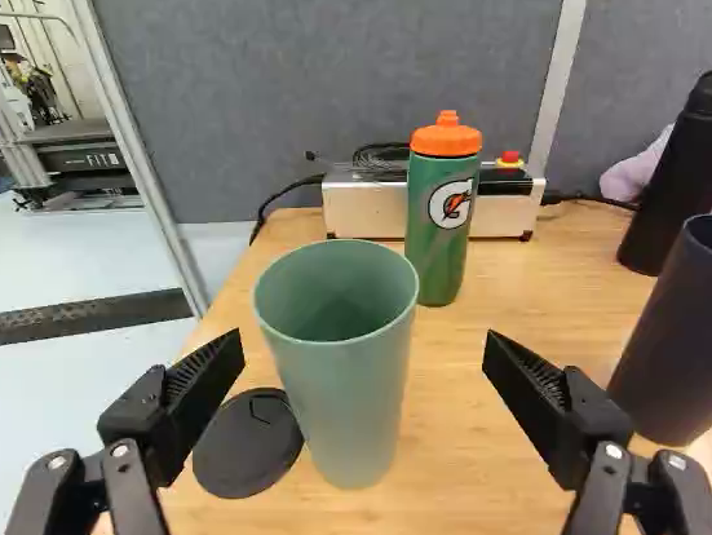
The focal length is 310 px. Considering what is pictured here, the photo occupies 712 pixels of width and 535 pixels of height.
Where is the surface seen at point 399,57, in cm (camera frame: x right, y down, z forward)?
(7.9, -37.8, 55.0)

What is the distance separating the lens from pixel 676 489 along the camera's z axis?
8.6 centimetres

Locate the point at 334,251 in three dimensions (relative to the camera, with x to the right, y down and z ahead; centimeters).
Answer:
(-1.4, -1.0, 20.0)

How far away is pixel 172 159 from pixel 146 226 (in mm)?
1892

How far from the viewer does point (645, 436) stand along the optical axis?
0.781 feet

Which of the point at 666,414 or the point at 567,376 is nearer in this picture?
the point at 567,376

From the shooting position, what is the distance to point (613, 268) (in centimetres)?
42.9

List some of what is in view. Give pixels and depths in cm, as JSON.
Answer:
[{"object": "green cup", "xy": [350, 397], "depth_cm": 15.3}, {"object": "worktop", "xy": [494, 494], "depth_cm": 21.6}, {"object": "lid", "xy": [235, 464], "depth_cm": 24.3}, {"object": "black cup", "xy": [690, 345], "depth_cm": 18.8}, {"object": "bottle", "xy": [437, 248], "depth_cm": 33.9}]

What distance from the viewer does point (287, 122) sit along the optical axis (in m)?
0.624

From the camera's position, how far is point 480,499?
0.214m

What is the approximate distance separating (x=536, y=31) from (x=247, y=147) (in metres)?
0.580

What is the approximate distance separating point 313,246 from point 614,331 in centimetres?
35.3

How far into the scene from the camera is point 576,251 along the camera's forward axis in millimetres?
470

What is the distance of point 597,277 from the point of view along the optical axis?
16.29 inches

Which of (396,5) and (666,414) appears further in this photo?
(396,5)

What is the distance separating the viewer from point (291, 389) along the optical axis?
0.540ft

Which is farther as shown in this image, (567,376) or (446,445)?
(446,445)

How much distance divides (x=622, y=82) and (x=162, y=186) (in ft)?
3.178
